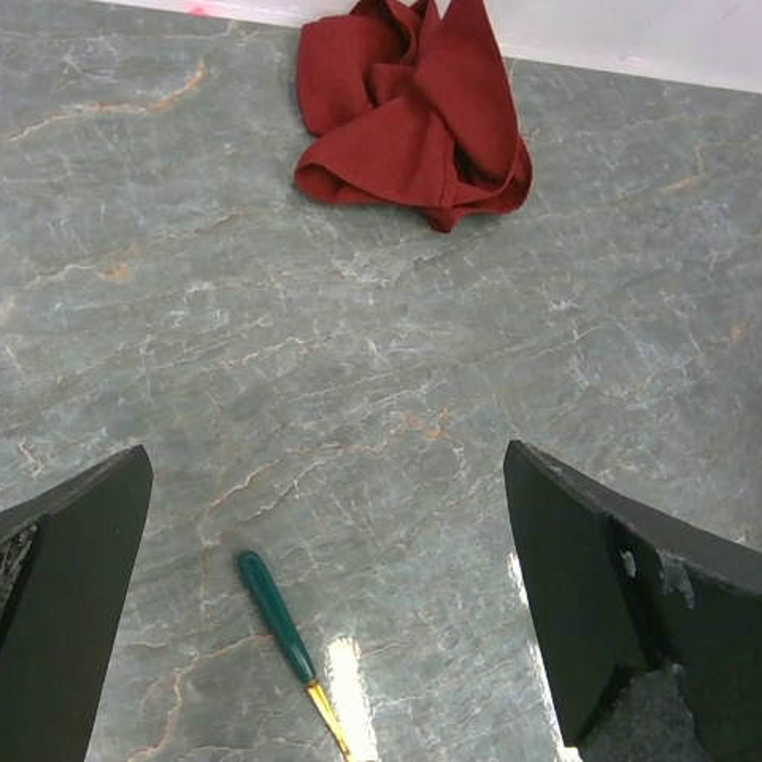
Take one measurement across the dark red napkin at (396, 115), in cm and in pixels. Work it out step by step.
Actual span ≈ 17.6 cm
Edge pixels: (304, 115), (515, 115)
Apparent span = 515 - 304 = 211 px
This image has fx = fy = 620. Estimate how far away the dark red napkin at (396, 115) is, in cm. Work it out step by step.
Distance = focal length * actual span / apparent span = 620 * 17.6 / 211 = 51.7 cm
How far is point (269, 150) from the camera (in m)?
0.518
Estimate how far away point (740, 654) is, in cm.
6.4
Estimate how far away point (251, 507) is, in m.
0.405
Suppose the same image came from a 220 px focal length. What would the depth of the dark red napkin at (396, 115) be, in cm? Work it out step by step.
Distance = focal length * actual span / apparent span = 220 * 17.6 / 211 = 18.4 cm
